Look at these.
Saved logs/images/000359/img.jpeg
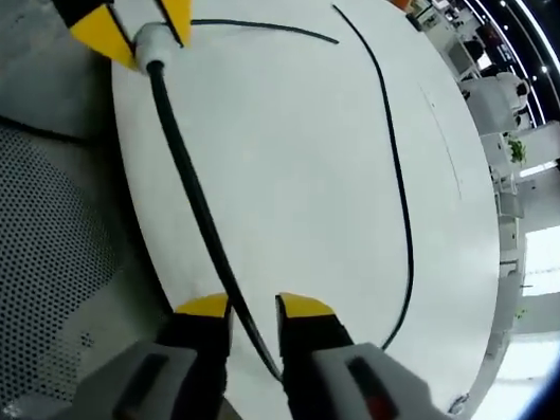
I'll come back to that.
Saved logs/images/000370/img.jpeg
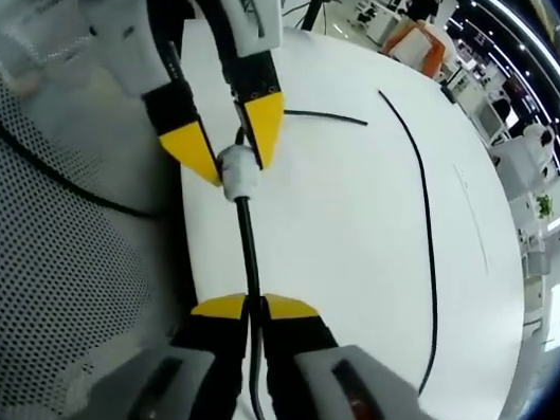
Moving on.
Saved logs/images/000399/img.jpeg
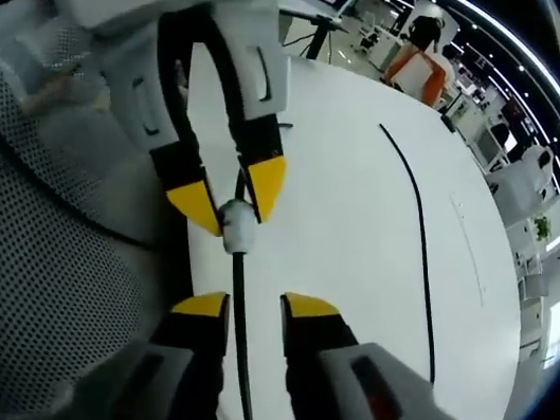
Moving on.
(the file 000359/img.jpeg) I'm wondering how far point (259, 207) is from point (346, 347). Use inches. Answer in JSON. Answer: {"value_in": 5.5}
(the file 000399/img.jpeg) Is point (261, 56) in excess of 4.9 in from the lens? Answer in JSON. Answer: {"value": false}
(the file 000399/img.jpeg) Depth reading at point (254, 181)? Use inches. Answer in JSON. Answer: {"value_in": 4.5}
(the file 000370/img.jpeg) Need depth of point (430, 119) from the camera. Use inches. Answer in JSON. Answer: {"value_in": 18.5}
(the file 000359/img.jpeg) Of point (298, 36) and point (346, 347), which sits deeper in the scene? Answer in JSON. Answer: {"value": "point (298, 36)"}
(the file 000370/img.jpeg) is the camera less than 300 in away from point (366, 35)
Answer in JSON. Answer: {"value": true}
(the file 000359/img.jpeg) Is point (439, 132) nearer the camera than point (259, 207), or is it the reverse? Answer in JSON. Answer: {"value": "point (259, 207)"}
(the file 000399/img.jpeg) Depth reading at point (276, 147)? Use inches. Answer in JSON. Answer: {"value_in": 4.2}
